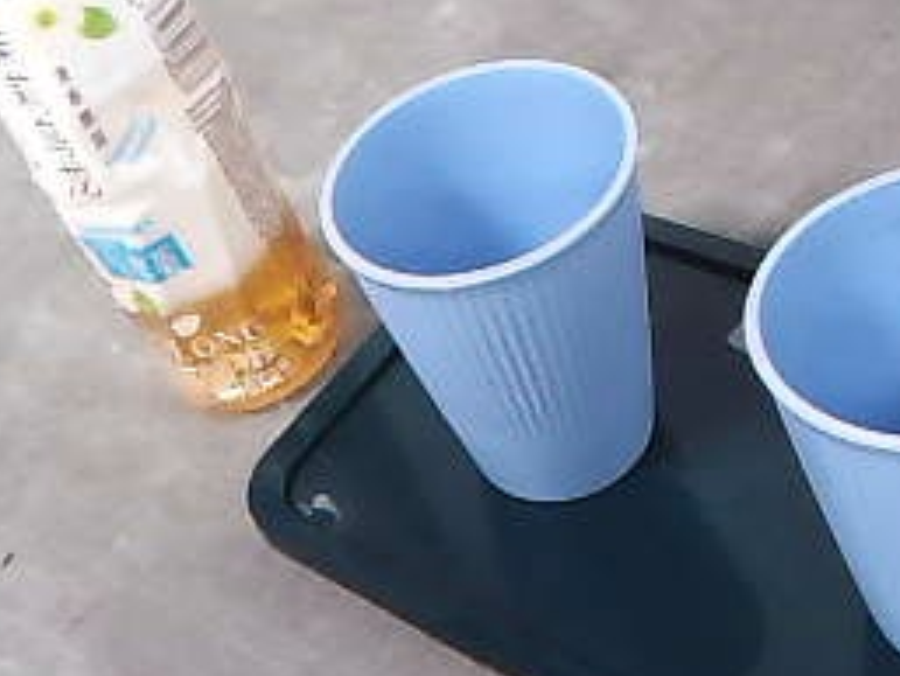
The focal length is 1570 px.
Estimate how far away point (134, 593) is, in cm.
49.4
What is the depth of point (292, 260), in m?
0.512
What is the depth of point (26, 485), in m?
0.541
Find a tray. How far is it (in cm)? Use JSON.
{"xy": [814, 618], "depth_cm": 41.0}
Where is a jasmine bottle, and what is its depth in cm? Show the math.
Pixel: (113, 92)
Edge pixels: (19, 152), (209, 40)
Size in pixels = √((209 − 19)² + (152 − 40)²) = 221 px
True size ≈ 6.4 cm
Depth = focal length × true size / size in pixels = 1570 × 6.4 / 221 = 45.5 cm
